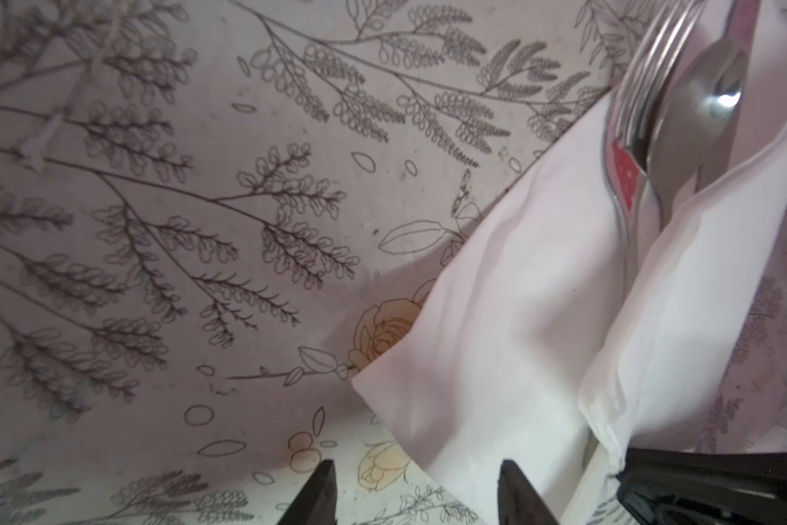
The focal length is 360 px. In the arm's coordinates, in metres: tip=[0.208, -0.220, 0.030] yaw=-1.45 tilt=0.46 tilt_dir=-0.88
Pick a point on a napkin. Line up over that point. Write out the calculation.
Napkin: pixel (509, 367)
Going straight down, the gripper lands at: (402, 457)
Gap right in the picture ≈ 0.043 m
Gap up in the picture ≈ 0.015 m
Picture right, in the arm's axes = (cos(yaw), sin(yaw)) = (cos(-1.45), sin(-1.45)) = (0.121, -0.993)
Picture up, in the arm's axes = (-sin(yaw), cos(yaw)) = (0.993, 0.121)
Move = gap right × picture right + gap up × picture up = 0.043 × (0.121, -0.993) + 0.015 × (0.993, 0.121) = (0.020, -0.041) m
Target = tip + move = (0.208, -0.220) + (0.020, -0.041) = (0.228, -0.261) m
Distance to move = √(0.020² + (-0.041)²) = 0.046 m
Lined up before moving (within 0.02 m)? 0.046 ≥ 0.02, so no
